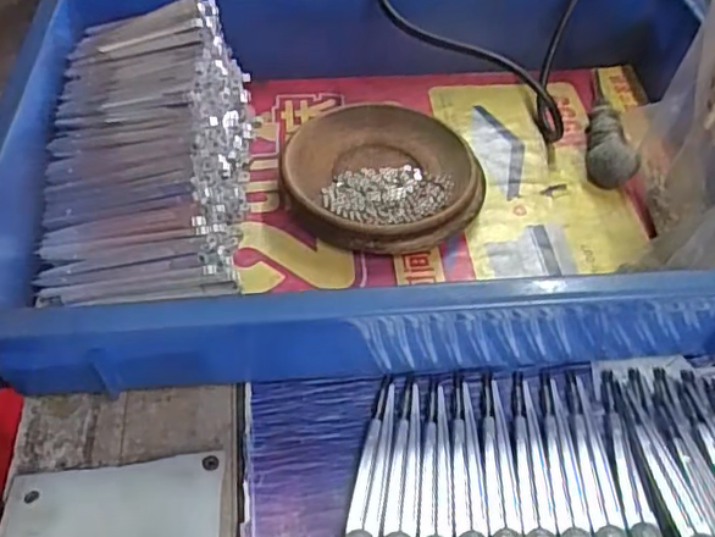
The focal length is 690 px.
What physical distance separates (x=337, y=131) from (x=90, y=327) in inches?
8.55

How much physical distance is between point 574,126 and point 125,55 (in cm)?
29.8

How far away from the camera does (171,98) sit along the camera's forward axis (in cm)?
37.7

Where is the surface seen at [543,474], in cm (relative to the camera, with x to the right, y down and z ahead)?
(8.5, 9.4, 31.8)

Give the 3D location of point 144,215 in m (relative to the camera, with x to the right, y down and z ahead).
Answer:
(-0.111, -0.028, 0.358)

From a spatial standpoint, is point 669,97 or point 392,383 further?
point 669,97

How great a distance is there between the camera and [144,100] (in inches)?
15.11

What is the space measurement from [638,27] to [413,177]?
22.0 cm

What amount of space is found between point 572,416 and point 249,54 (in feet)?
1.12

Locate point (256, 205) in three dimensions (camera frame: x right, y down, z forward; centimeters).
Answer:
(-6.2, -3.9, 42.5)

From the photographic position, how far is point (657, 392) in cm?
34.7

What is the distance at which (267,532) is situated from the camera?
301mm

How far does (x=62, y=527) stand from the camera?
11.56 inches

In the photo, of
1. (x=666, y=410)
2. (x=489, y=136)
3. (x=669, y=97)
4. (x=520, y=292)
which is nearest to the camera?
(x=520, y=292)

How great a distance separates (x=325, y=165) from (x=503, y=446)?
0.19m

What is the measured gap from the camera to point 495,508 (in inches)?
11.99

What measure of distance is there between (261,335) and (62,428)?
117 mm

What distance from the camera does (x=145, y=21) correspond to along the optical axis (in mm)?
427

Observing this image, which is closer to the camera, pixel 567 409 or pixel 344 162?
pixel 567 409

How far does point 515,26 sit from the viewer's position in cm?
51.1

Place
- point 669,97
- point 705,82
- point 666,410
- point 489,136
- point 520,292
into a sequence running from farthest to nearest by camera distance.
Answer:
point 489,136
point 669,97
point 705,82
point 666,410
point 520,292

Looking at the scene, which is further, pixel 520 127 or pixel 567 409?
pixel 520 127

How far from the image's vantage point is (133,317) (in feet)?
0.92
